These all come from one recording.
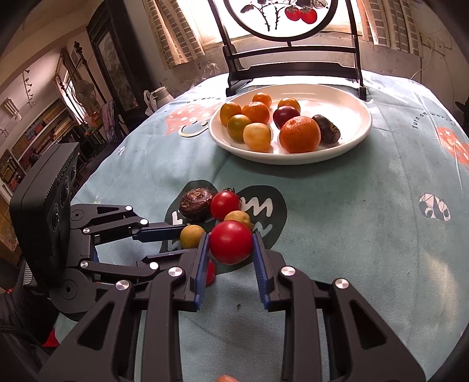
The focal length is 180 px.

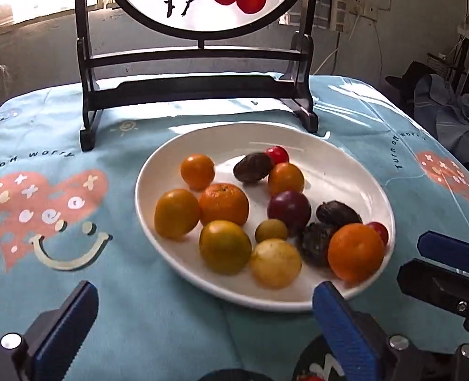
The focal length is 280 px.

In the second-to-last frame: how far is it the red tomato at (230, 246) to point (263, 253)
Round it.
Around 2 cm.
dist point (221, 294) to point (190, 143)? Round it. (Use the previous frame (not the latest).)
Around 26 cm.
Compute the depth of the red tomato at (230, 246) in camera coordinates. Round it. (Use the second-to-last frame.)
Around 11 cm.
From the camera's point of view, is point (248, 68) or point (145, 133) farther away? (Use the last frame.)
Point (248, 68).
